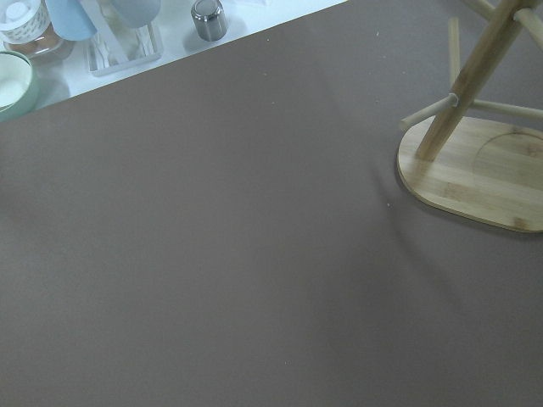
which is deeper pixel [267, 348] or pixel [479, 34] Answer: It's pixel [479, 34].
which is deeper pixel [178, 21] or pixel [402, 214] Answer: It's pixel [178, 21].
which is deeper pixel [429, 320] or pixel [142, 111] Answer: It's pixel [142, 111].
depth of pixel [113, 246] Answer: Maybe 19.6 inches.
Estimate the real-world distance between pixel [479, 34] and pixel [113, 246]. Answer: I'd say 23.0 inches.
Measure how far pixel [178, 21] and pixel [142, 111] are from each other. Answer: Somewhere around 11.0 inches.
